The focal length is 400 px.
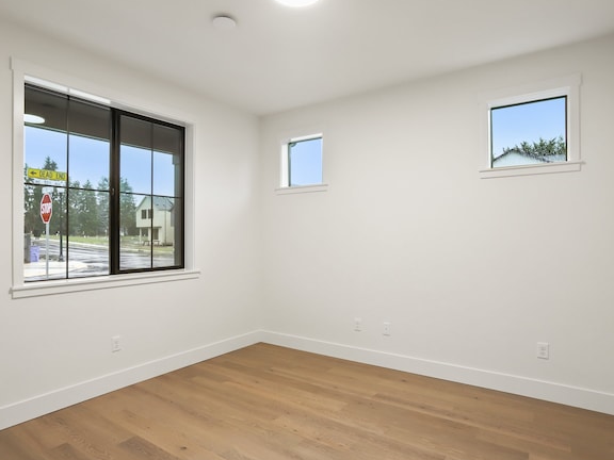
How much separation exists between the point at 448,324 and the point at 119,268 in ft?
9.85

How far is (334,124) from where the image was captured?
433 centimetres

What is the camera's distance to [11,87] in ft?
8.83

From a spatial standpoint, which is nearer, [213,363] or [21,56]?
[21,56]

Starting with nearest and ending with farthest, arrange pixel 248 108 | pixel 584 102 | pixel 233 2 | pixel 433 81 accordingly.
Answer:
pixel 233 2 → pixel 584 102 → pixel 433 81 → pixel 248 108

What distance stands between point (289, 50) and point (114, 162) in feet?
5.89

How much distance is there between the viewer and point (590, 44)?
10.0 feet

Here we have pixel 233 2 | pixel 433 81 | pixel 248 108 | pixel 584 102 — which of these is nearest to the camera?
pixel 233 2

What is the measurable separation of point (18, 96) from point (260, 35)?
1753 mm

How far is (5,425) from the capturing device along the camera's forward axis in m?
2.60

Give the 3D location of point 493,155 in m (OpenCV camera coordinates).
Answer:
(1.63, -0.65, 3.51)

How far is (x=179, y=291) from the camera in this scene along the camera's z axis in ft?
12.8

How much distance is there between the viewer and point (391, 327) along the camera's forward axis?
394cm

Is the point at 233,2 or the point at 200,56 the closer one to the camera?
the point at 233,2

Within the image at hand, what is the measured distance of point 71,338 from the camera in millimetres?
3017

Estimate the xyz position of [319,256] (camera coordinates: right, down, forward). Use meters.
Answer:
(0.14, 0.29, 4.44)

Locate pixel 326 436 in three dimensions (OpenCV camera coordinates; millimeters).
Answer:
(128, 1344, 2583)

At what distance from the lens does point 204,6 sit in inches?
101

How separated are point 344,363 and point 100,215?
272 cm

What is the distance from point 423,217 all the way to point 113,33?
117 inches

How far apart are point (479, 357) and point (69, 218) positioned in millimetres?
3612

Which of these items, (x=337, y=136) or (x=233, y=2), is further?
(x=337, y=136)

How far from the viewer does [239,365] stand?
13.0ft
